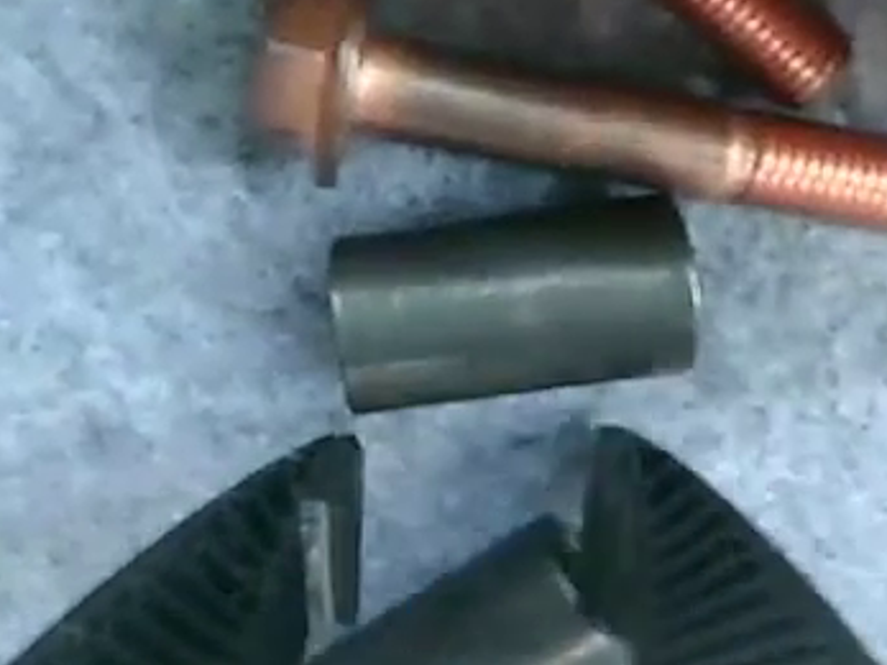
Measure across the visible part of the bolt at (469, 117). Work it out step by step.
Actual size ≈ 5.9 cm
Opposite edges: (259, 57), (854, 227)
Size in the image = √((854 − 259)² + (227 − 57)²) = 619 px
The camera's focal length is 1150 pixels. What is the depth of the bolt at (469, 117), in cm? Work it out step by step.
Distance = focal length × actual size ÷ size in the image = 1150 × 5.9 ÷ 619 = 11.0 cm
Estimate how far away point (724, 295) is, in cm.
12.1
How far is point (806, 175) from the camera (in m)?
0.109
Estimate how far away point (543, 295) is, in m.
0.106
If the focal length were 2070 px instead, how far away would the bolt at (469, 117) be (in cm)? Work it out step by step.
Distance = focal length × actual size ÷ size in the image = 2070 × 5.9 ÷ 619 = 19.7 cm
